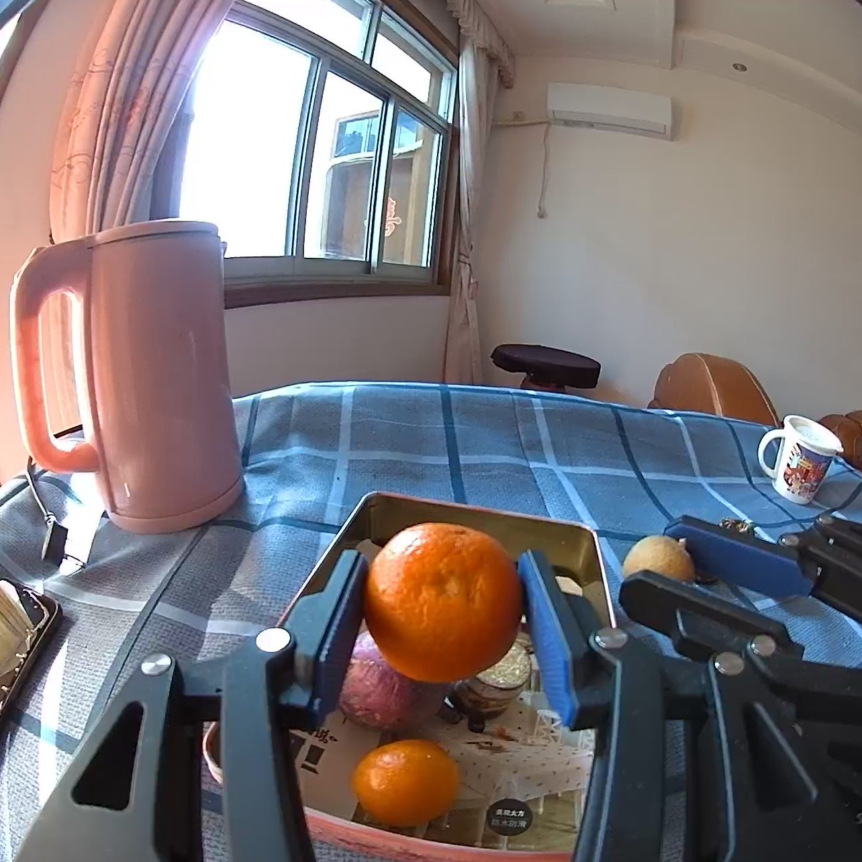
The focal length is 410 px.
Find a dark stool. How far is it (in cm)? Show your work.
Pixel: (556, 370)
Edges: (493, 363), (599, 374)
Apparent size = sqrt((599 - 493)^2 + (374 - 363)^2) = 107 px
True size: about 56.7 cm
Depth = focal length * true size / apparent size = 410 * 56.7 / 107 = 217.3 cm
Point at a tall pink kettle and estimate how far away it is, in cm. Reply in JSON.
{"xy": [146, 286], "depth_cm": 20.4}
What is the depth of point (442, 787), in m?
0.113
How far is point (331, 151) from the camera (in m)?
1.270
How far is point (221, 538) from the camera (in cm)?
26.4
